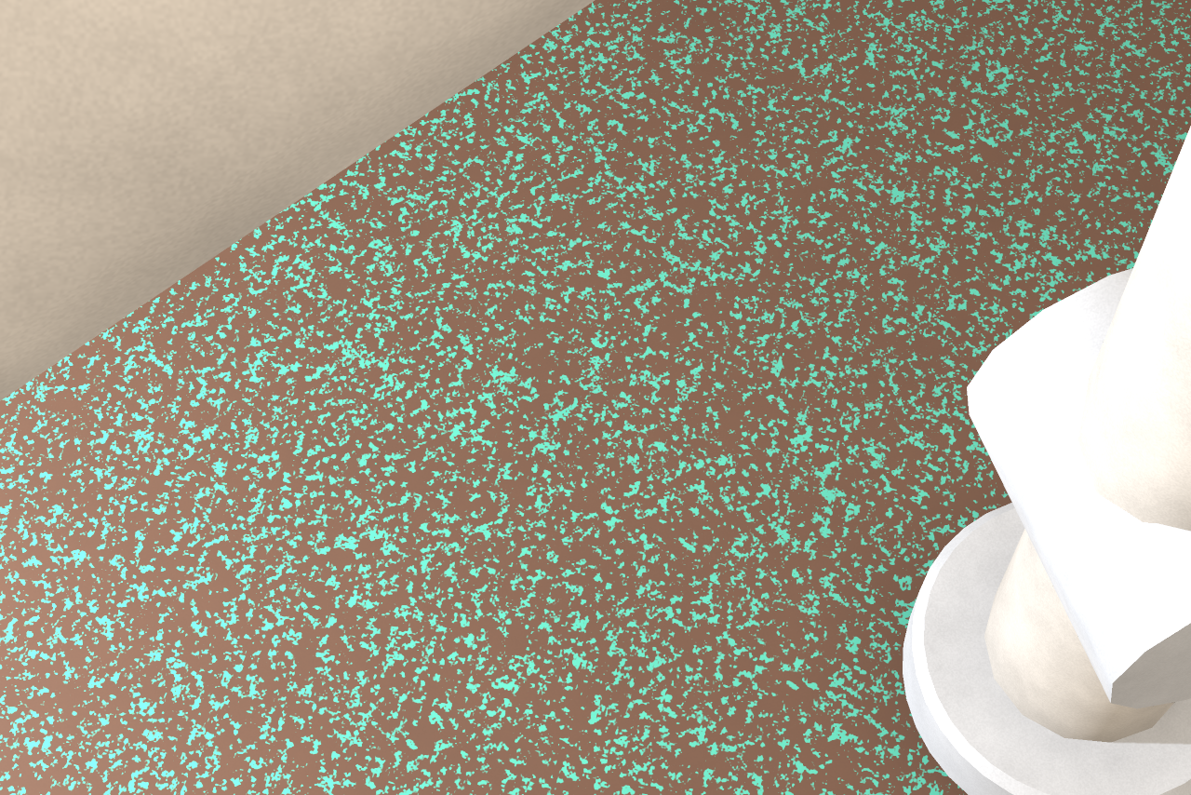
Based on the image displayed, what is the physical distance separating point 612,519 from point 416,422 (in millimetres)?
95

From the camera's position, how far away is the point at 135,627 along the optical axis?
0.812 m

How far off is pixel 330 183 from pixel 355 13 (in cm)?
69.8

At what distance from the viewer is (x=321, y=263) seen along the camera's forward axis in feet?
2.935

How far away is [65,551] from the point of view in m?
0.828

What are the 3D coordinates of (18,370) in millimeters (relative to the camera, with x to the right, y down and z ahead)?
(-73, -3, 255)

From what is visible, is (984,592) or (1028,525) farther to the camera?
(984,592)

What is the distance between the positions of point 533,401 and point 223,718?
185 millimetres

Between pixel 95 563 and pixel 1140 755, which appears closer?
pixel 1140 755

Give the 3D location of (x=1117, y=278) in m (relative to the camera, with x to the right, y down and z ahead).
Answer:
(0.162, -0.037, 0.627)

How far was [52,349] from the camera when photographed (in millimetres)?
254

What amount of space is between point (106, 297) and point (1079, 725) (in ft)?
1.846

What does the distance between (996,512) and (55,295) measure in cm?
60.6

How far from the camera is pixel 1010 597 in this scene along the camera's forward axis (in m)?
0.727

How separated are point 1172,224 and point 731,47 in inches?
18.32

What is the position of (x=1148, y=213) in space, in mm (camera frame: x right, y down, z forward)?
(248, -82, 908)

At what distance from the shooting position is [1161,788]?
745 millimetres

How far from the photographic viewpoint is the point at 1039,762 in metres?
0.749

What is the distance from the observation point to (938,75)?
3.098 feet

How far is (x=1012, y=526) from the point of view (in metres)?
0.795

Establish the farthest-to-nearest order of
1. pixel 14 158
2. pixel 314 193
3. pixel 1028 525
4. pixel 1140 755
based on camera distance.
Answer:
pixel 314 193 > pixel 1140 755 > pixel 1028 525 > pixel 14 158

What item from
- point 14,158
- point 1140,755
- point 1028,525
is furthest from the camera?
point 1140,755
